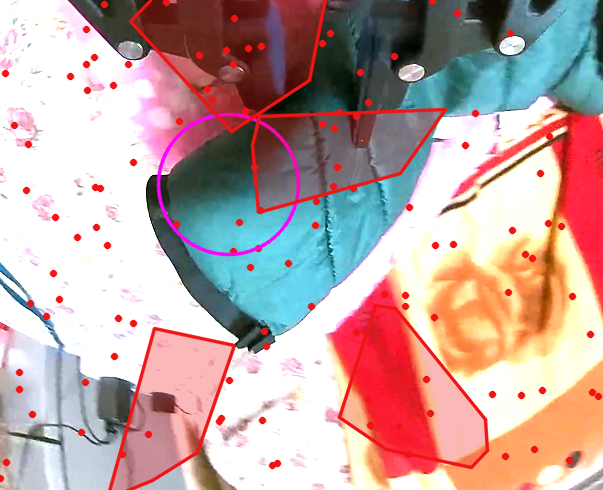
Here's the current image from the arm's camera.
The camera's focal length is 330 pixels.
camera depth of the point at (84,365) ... 42.5 cm
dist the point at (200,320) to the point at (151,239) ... 14.1 cm
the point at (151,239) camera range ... 25.4 cm
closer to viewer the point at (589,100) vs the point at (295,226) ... the point at (295,226)
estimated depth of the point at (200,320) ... 36.2 cm
